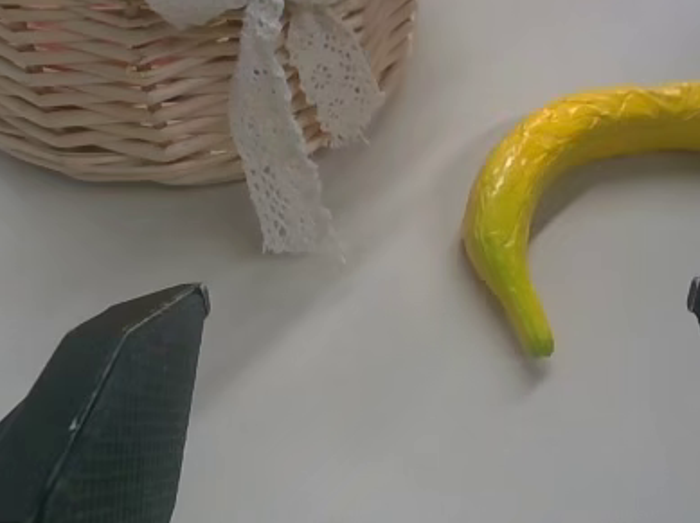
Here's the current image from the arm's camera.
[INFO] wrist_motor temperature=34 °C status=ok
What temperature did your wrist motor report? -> 34 °C
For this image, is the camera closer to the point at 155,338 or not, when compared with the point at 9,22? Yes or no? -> yes
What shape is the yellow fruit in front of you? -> Long and curved, like a hook
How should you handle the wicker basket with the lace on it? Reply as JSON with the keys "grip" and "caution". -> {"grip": "gentle but steady, on the woven side or rim", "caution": "avoid snagging the lace or crushing the weave"}
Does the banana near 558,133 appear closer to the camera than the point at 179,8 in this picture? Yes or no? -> no
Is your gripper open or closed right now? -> My gripper is open, with its fingers spread apart.
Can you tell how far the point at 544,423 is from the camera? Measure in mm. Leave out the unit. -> 217
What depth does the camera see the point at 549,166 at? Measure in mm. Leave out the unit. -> 247
